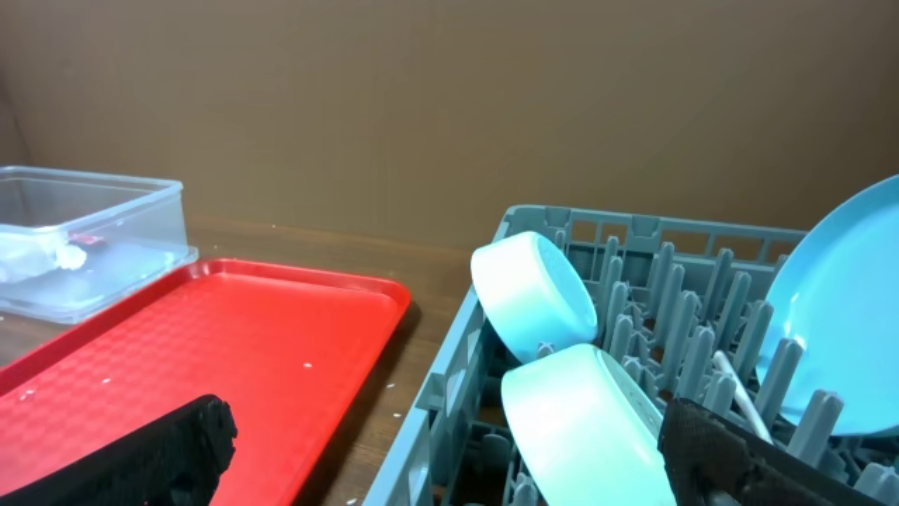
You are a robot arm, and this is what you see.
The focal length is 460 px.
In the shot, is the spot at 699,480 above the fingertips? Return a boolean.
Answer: False.
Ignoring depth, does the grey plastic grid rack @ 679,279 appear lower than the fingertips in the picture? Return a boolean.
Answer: False.
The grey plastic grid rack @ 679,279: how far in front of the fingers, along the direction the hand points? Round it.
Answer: 29 cm.
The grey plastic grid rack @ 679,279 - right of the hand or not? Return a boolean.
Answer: True
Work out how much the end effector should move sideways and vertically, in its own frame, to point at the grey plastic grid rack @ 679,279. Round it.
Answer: 21 cm to the right; 12 cm down.
